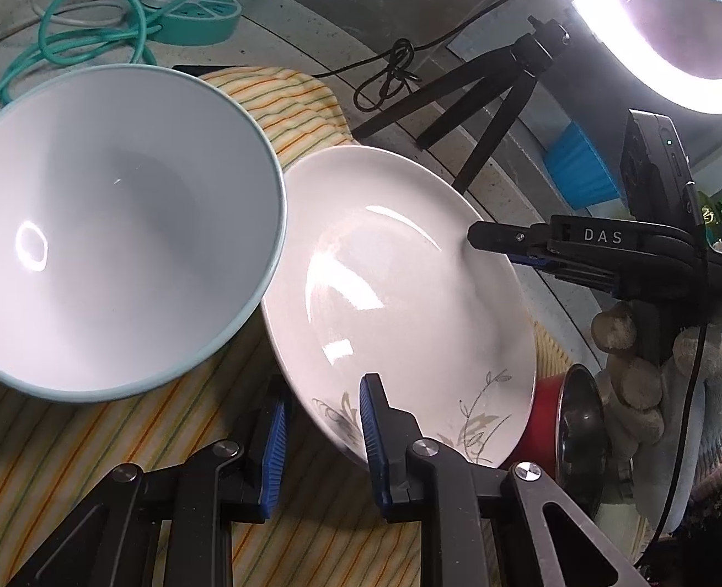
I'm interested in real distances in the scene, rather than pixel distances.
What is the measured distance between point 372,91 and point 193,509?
0.379 metres

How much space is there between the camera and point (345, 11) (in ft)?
0.885

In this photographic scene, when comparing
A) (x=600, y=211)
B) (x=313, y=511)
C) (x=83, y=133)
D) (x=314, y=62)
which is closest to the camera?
(x=83, y=133)

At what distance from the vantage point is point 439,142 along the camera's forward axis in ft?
1.124

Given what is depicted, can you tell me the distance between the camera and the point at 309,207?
158 mm

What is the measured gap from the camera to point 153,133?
0.303 feet

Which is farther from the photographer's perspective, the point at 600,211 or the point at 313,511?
the point at 600,211

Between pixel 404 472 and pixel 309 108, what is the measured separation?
9.18 inches

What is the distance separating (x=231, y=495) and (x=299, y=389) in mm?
46

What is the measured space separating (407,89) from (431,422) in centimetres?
24.5

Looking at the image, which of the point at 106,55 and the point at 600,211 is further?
the point at 600,211

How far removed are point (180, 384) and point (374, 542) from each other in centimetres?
11.4

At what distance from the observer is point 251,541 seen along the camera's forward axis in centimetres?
10.2

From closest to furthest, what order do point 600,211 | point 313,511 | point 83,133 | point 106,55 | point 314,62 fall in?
point 83,133
point 313,511
point 106,55
point 314,62
point 600,211

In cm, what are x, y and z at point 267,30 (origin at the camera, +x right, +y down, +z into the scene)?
(-9.8, -30.5, 29.3)

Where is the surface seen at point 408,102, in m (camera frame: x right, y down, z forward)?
(0.043, -0.159, 0.250)

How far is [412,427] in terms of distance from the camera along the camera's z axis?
89mm

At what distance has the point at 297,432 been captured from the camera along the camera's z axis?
0.130 metres

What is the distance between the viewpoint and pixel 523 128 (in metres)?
0.371

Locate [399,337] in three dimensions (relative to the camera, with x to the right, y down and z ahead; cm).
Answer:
(2.0, 2.2, 17.1)

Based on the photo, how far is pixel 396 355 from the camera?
16.6 centimetres

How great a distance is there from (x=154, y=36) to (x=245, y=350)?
11.42 inches

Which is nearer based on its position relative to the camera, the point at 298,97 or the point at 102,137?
the point at 102,137
